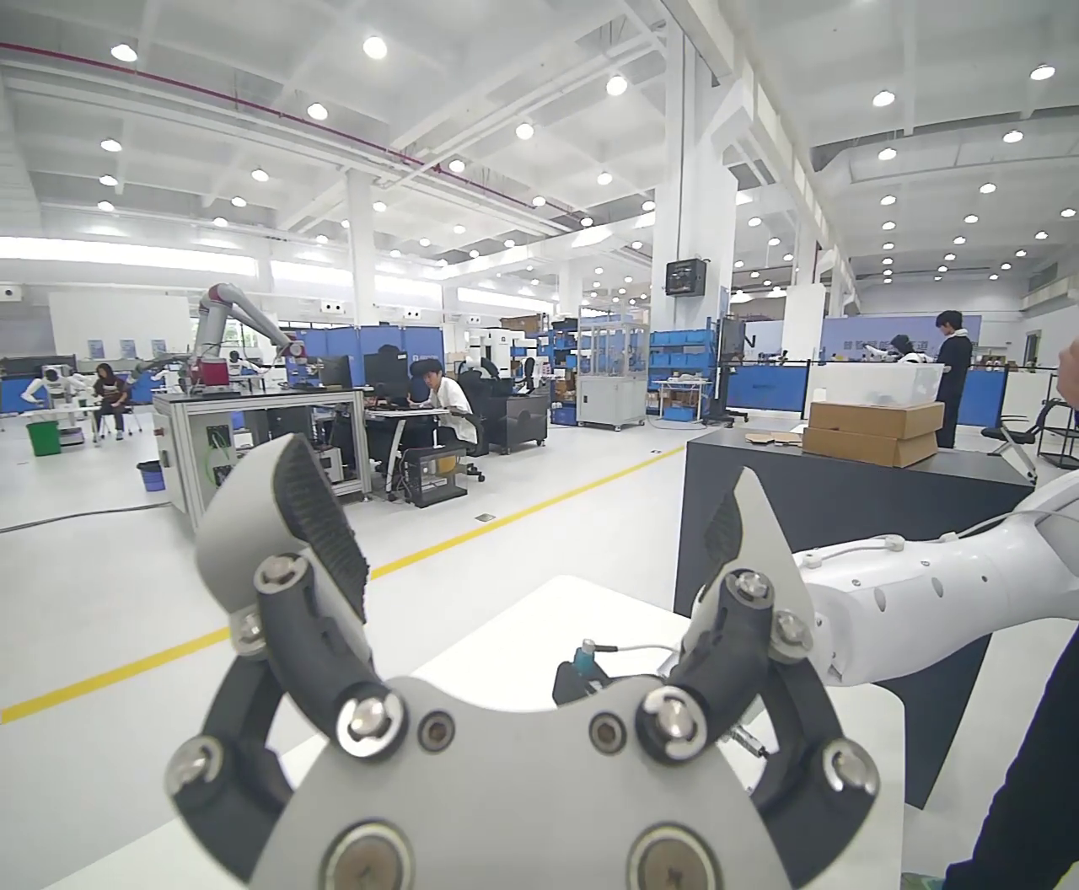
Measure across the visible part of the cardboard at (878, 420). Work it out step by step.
Real size ≈ 33.7 cm
Endpoints: (809, 420), (942, 420)
Size in pixels = 942 − 809 = 133 px
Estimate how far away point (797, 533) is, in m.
1.014
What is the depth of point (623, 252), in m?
6.629
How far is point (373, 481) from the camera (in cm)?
342.9
